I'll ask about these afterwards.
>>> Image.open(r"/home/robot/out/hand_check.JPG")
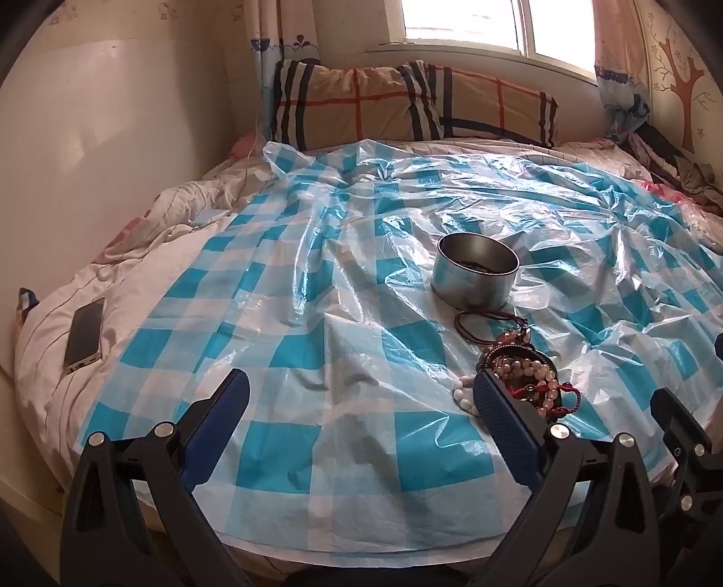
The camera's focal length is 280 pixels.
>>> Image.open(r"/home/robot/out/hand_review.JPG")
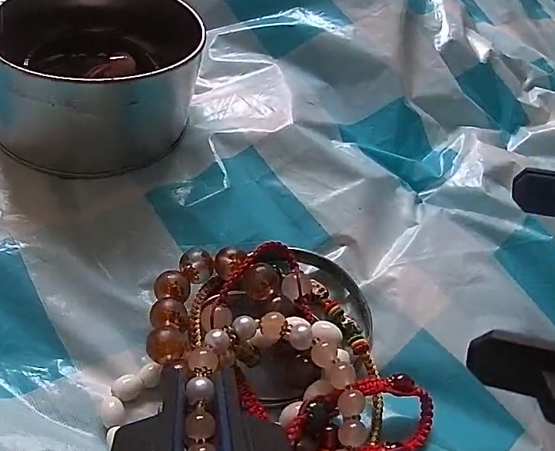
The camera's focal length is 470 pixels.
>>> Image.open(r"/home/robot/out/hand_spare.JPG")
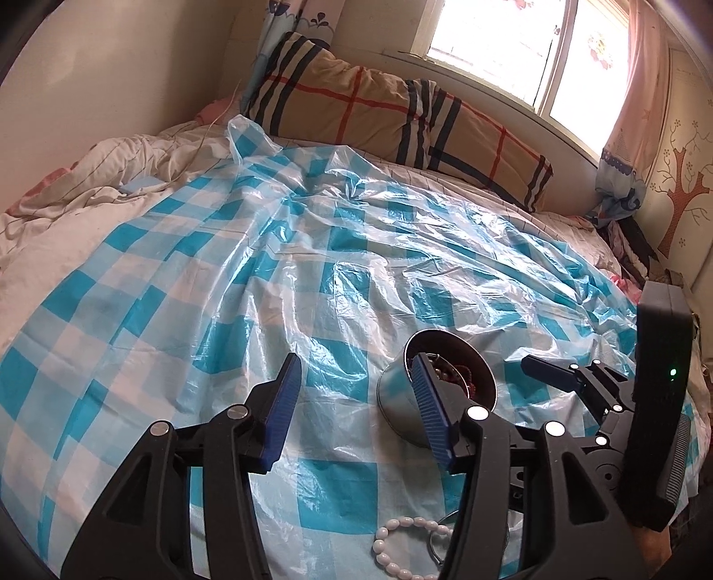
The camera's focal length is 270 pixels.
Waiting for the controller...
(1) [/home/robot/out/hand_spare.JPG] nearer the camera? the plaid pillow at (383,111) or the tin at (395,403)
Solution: The tin.
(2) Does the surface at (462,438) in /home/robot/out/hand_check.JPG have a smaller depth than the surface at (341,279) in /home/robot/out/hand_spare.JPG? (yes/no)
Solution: Yes.
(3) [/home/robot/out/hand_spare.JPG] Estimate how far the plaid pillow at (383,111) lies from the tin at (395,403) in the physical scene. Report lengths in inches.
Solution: 33.5 inches.
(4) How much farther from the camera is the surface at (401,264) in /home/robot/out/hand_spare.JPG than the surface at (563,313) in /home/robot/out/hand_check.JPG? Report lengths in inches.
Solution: 4.4 inches.
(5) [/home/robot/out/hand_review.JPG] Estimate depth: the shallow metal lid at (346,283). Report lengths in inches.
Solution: 6.9 inches.
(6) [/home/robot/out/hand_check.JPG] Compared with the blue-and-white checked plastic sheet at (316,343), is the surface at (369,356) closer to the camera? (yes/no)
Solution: Yes.
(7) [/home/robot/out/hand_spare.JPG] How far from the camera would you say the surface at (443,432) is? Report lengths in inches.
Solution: 3.0 inches.
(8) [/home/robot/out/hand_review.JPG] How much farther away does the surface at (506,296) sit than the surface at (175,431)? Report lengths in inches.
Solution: 3.6 inches.
